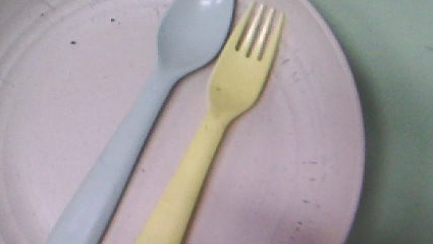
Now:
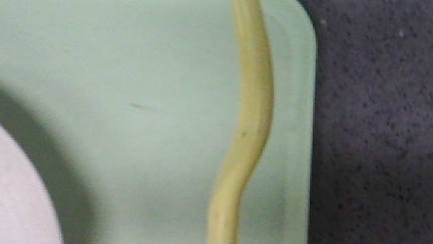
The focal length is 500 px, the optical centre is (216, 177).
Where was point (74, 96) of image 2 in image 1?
[374, 34]
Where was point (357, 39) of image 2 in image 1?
out of view
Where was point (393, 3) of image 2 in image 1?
out of view
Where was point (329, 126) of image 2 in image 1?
out of view
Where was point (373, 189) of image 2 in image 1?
out of view
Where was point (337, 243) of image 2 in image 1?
out of view
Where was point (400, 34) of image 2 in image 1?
out of view
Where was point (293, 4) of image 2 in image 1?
out of view
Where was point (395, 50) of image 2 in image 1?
out of view
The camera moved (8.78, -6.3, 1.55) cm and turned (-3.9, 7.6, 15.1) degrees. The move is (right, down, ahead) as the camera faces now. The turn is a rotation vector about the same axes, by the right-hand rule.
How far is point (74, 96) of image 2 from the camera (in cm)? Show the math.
Same point in image 1: (374, 34)
Lens distortion: small
With the camera's turn undone = (374, 34) rotated by (3.9, -7.6, -15.1) degrees = (261, -27)
Parallax in x = 261 - 74 = 187 px
Pixels from centre = 261 - 216 = 45 px
Depth = (focal length * move right - pixels from centre * move ahead) / parallax = (500 * 8.78 - 45 * 1.55) / 187 = (4390 - 69.75) / 187 = 4320.25 / 187 = 23.1 cm
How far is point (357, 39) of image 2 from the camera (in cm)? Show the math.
Same point in image 1: out of view, so can't triangulate
Depth: about 24.7 cm
